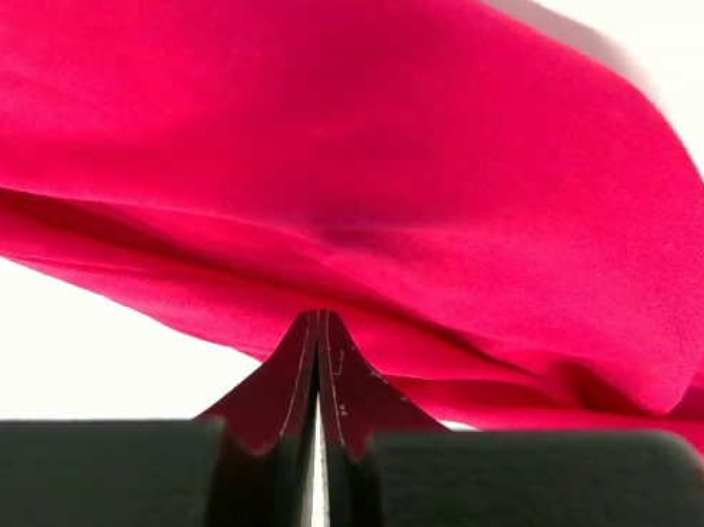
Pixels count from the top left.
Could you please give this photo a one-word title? Fabric
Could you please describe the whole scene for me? A vivid pinkish-red cloth with soft folds is spread over a plain white surface, running off the left and right sides of the view. At the bottom, the two dark fingers of a gripper come together to a point near the edge of the cloth.
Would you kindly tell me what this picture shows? A gripper with dark, angular fingers is in front of a piece of bright pinkish-red cloth lying on a white surface.
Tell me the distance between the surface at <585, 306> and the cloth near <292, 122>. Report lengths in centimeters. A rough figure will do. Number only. 11
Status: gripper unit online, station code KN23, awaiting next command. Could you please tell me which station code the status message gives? The code is KN23.
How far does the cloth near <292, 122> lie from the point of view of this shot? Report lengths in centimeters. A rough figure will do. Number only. 15
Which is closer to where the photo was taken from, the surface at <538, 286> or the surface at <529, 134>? surface at <529, 134>
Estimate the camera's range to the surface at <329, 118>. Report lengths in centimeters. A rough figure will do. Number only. 15
